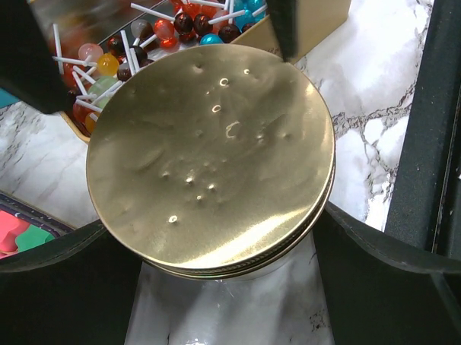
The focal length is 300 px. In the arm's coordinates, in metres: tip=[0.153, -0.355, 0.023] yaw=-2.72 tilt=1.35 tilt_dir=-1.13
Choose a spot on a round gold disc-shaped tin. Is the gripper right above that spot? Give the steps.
Round gold disc-shaped tin: at (209, 155)
Where the gripper would land: (232, 203)
Offset right in the image ≈ 0.002 m
Offset up in the image ≈ -0.005 m (measured in the arm's xy plane; from this camera angle, the point appears above the landing spot)
Image right, in the arm's axes = (cos(yaw), sin(yaw)) = (cos(-2.72), sin(-2.72)) = (-0.912, -0.409)
Image up, in the arm's axes = (-sin(yaw), cos(yaw)) = (0.409, -0.912)
Move = offset right × image right + offset up × image up = 0.002 × (-0.912, -0.409) + (-0.005) × (0.409, -0.912) = (-0.004, 0.004) m
New position = tip + move = (0.153, -0.355) + (-0.004, 0.004) = (0.149, -0.351) m
Length of the move = √((-0.004)² + 0.004²) = 0.006 m
Lined up (within 0.02 m)? 0.006 < 0.02, so yes
